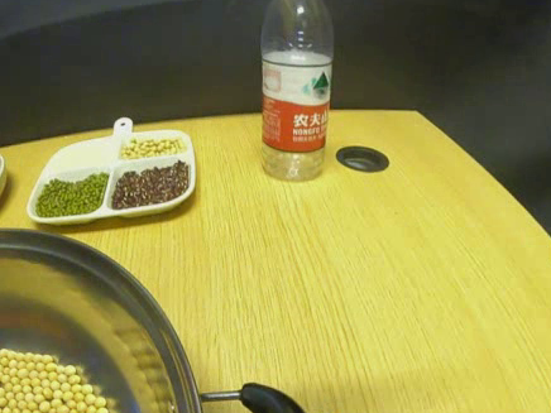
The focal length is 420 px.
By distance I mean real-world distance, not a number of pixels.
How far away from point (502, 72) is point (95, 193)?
0.55 meters

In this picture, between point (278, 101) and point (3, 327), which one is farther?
point (278, 101)

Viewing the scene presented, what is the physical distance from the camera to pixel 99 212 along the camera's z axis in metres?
0.31

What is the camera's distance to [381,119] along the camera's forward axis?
20.19 inches

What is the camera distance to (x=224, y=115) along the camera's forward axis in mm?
505

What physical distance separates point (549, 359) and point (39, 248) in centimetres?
31.6

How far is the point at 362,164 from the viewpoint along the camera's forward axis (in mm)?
405

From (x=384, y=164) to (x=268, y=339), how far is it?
0.836 ft

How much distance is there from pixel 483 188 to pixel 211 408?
342 mm

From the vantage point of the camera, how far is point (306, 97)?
0.33 m

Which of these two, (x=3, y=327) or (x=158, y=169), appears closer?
(x=3, y=327)

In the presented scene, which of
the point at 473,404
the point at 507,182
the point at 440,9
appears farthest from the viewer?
the point at 507,182

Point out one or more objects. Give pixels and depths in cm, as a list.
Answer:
- light wooden table (430, 296): 25.4 cm

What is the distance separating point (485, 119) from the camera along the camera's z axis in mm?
532

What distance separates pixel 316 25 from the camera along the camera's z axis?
29.9cm

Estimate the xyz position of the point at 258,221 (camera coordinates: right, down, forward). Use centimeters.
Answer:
(-1.3, 1.4, 32.2)

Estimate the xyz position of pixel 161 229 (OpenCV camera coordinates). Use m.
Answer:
(-0.091, 0.020, 0.314)

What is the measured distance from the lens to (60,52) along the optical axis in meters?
0.40
